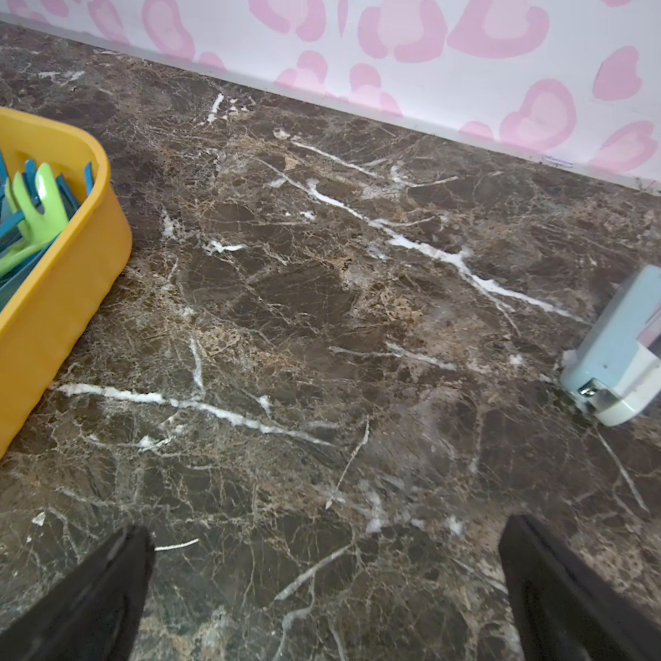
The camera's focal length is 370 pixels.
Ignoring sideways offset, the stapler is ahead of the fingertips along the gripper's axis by 5.1 inches.
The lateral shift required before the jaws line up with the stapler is 6.9 inches to the right.
